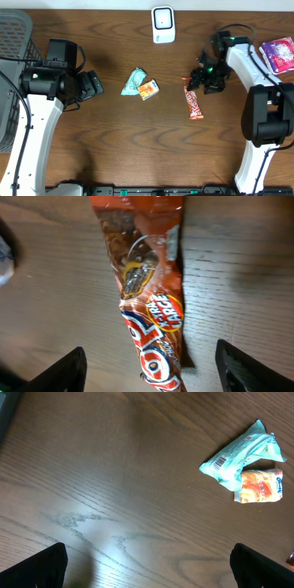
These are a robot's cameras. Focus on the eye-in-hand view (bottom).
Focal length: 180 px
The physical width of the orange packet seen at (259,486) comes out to 6.9 cm.
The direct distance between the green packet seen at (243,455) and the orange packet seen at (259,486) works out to 6.6 cm.
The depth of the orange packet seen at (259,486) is 29.0 cm.
